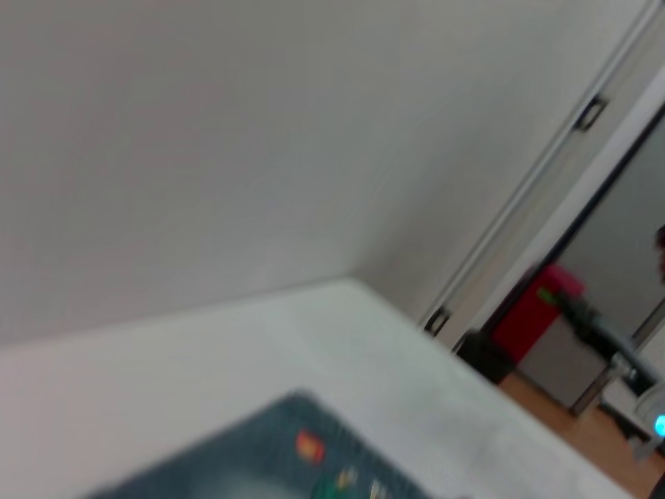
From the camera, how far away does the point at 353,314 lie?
81.6 cm

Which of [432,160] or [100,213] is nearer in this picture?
[100,213]

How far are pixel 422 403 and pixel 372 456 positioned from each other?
165 millimetres

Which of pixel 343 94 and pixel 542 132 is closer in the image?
pixel 343 94

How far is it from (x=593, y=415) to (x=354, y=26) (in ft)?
11.082

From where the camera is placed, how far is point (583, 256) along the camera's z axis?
9.907 ft

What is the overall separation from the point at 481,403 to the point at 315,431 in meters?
0.320

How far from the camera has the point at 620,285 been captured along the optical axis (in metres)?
3.010

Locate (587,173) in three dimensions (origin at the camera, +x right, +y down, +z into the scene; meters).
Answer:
(0.910, -0.280, 2.225)

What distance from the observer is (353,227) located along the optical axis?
0.792 m

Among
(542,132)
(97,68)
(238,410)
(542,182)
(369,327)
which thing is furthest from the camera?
(542,182)

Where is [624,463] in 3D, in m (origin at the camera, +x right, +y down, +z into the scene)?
(1.429, 1.006, 3.058)

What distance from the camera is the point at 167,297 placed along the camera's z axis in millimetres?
555

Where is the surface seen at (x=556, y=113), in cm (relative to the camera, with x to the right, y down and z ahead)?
(42.3, -25.7, 117.4)

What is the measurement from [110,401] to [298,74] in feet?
0.906

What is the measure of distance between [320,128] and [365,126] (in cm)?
8.1

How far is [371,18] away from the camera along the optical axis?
510 mm

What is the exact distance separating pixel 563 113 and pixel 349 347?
29.39 inches

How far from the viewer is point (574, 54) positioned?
3.368ft

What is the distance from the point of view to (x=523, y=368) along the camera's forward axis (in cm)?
323.9

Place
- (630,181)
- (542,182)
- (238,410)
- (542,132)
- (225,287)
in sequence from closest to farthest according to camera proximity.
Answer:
(238,410), (225,287), (542,132), (542,182), (630,181)

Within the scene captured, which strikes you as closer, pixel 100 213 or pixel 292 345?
pixel 100 213

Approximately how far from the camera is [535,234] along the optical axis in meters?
2.265
